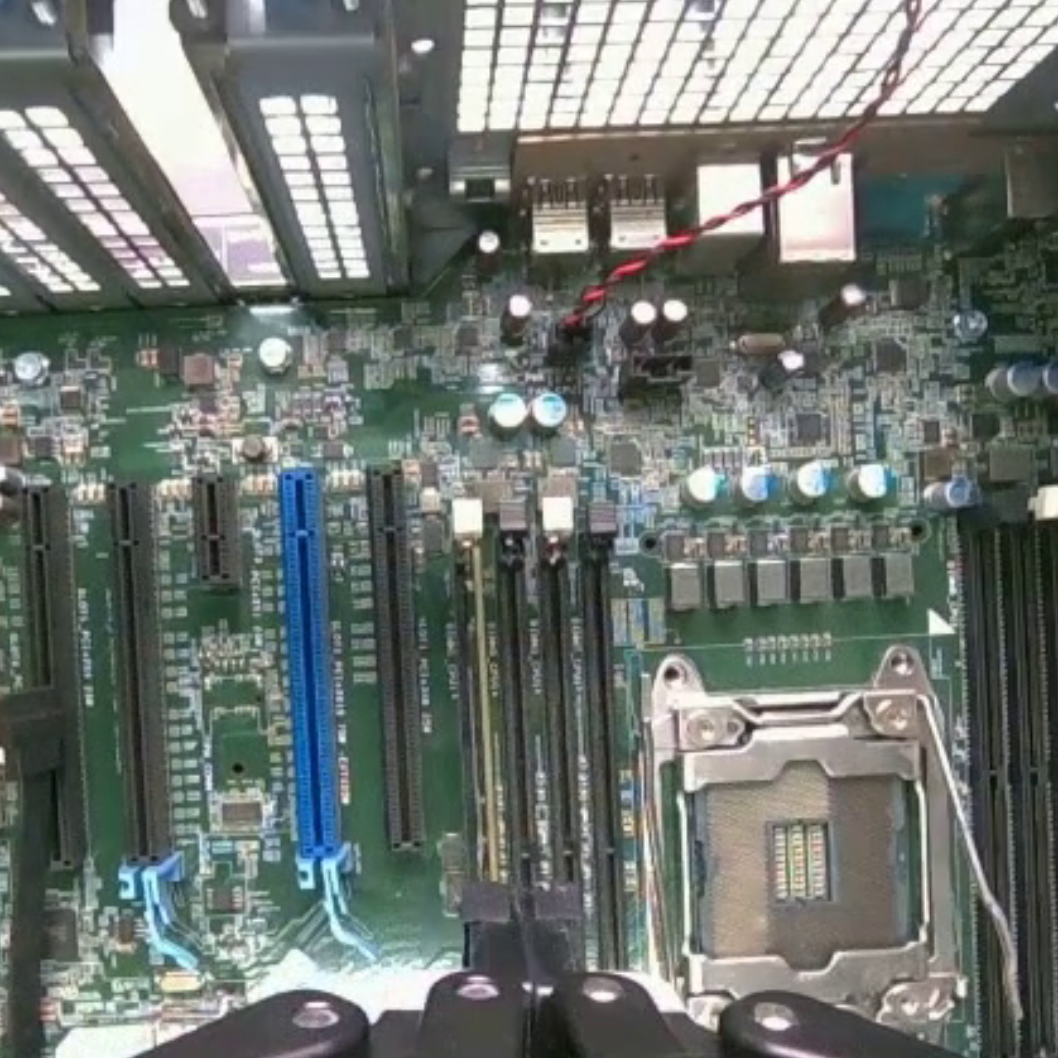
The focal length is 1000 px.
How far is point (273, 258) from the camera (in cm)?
21.4
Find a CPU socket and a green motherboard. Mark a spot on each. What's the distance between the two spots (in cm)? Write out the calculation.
CPU socket: at (811, 794), depth ≈ 24.1 cm
Green motherboard: at (420, 541), depth ≈ 24.1 cm
Gap in the image plane ≈ 11.3 cm
Depth gap = 24.1 − 24.1 = 0.0 cm
Distance = √(gap in the image plane² + depth gap²) = √(11.3² + 0.0²) = 11.3 cm
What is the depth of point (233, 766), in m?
0.24
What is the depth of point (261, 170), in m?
0.17
